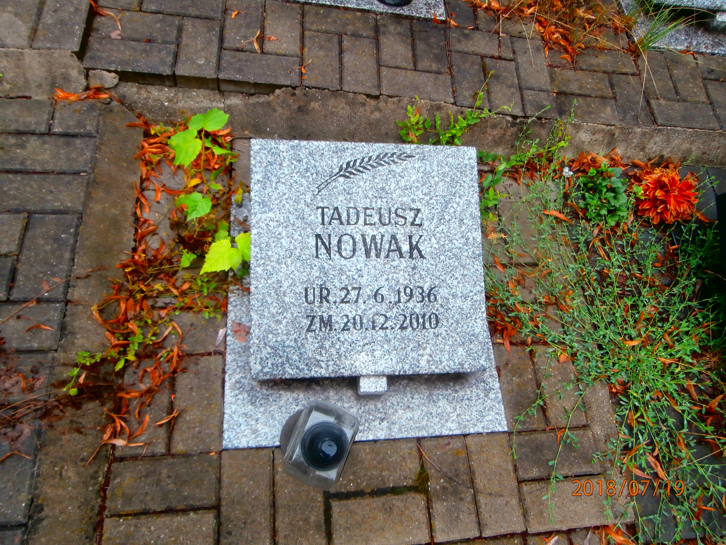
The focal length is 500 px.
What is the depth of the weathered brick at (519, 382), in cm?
120.8
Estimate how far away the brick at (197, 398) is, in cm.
108.7
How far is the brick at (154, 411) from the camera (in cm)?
106.9
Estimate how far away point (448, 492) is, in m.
1.035
